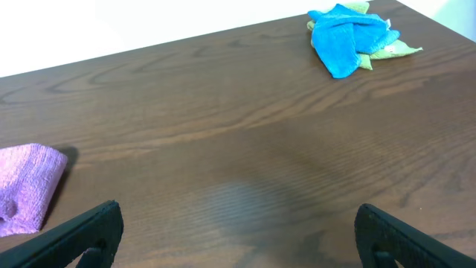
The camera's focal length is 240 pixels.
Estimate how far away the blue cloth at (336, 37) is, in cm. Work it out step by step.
Physical size ~ 13.1 cm
Endpoints: (317, 52), (368, 14)
Size in pixels = sqrt((368 - 317)**2 + (52 - 14)**2) = 64 px
Depth = focal length * physical size / size in pixels = 240 * 13.1 / 64 = 49.1 cm
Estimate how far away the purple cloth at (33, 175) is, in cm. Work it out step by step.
Physical size ~ 12.2 cm
Endpoints: (33, 144), (33, 232)
Size in pixels = 232 - 144 = 88 px
Depth = focal length * physical size / size in pixels = 240 * 12.2 / 88 = 33.3 cm
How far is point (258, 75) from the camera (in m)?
0.482
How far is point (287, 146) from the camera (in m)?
0.361
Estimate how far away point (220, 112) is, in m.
0.424
